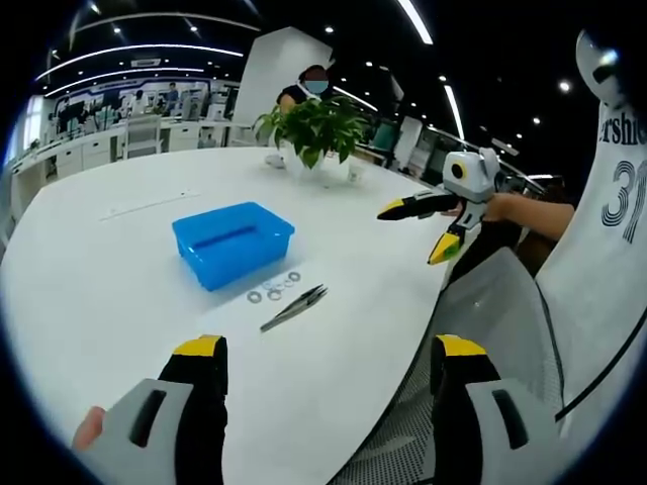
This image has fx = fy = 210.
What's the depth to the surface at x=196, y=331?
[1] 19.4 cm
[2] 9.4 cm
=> 1
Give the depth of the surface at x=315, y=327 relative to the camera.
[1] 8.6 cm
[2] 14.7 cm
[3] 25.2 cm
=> 3
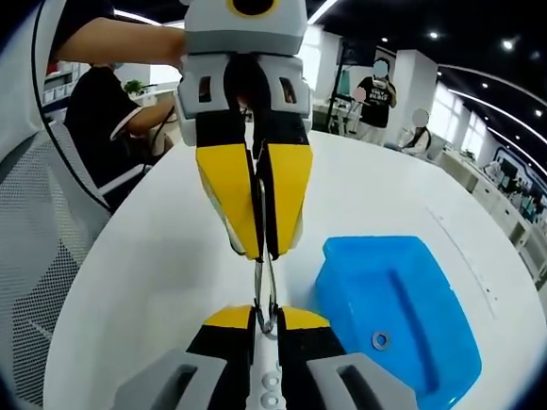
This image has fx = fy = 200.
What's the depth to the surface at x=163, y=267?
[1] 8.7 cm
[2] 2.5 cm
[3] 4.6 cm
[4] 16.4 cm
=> 4
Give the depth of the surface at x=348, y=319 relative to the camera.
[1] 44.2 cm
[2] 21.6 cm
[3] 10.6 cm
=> 3
